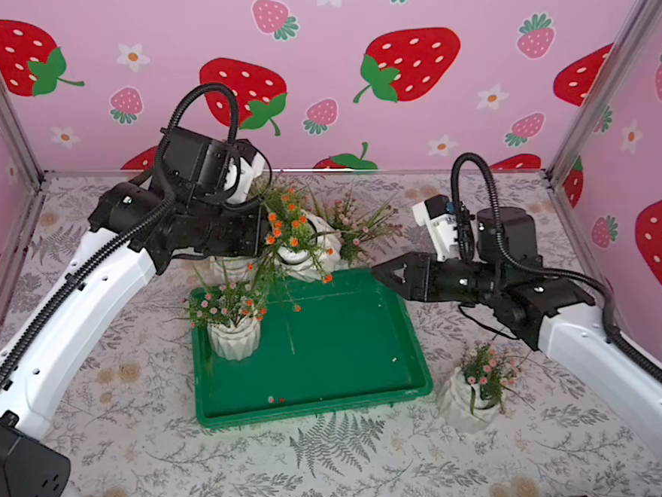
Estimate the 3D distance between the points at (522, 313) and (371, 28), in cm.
61.5
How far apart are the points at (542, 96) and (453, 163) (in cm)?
56.2
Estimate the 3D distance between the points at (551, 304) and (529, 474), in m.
0.392
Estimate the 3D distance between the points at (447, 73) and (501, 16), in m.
0.136
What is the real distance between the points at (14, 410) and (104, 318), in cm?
10.2
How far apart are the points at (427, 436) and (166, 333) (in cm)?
47.4
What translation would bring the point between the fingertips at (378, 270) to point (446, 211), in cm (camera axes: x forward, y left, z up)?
-6.5, -8.1, 8.6
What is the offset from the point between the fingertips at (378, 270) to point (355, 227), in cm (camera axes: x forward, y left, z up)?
14.1, 1.1, 6.5
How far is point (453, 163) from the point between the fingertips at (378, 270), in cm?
20.3
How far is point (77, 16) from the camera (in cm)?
97.0
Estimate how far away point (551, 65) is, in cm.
106.7
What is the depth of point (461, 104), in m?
1.143
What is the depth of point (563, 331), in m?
0.567
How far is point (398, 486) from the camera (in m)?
0.827
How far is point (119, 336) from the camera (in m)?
0.985
